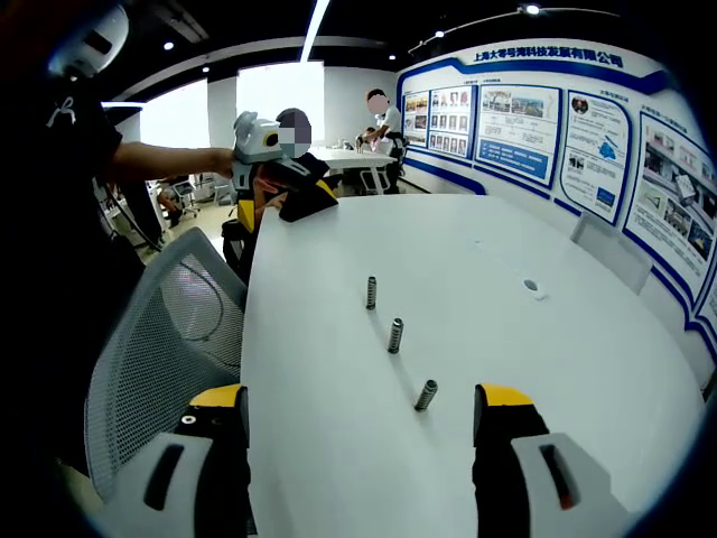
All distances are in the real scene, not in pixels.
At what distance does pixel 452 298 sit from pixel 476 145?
288.7 centimetres

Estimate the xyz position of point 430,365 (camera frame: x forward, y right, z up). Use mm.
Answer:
(297, 93, -120)

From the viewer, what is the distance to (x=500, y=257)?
1.809 feet

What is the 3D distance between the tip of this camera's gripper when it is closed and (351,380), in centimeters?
16.9

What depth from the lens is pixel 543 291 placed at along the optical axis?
431 millimetres

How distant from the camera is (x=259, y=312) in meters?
0.375

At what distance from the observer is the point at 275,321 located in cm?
36.1

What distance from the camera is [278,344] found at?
32.2 centimetres

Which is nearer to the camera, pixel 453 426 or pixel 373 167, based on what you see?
pixel 453 426

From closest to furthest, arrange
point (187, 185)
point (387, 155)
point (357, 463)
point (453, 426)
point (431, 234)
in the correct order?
point (357, 463) → point (453, 426) → point (431, 234) → point (387, 155) → point (187, 185)

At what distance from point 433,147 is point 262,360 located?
3.911 meters

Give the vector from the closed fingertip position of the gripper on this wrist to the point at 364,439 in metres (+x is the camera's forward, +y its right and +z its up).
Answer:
(0.089, -0.002, -0.115)

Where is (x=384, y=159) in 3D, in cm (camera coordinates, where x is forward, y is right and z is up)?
(214.9, 22.2, 117.9)

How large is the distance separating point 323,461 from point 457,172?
11.356ft

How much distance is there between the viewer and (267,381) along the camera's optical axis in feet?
0.884

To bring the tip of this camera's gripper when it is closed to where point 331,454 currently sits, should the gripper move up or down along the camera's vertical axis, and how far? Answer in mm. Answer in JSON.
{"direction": "down", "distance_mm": 125}

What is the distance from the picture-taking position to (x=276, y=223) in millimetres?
699

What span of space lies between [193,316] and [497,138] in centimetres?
298.2

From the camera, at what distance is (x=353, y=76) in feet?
11.011

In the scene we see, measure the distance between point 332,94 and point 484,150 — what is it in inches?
120.19

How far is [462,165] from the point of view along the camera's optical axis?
9.065 feet

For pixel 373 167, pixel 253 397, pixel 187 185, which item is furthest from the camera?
pixel 187 185

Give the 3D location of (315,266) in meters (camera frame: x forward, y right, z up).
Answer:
(0.495, -0.100, 0.025)

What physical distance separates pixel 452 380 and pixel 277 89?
491.0cm

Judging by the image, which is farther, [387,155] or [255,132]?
[387,155]

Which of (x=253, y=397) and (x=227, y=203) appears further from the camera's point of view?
(x=227, y=203)

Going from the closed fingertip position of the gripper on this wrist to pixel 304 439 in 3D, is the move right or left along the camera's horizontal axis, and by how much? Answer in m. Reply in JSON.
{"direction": "left", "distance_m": 0.068}
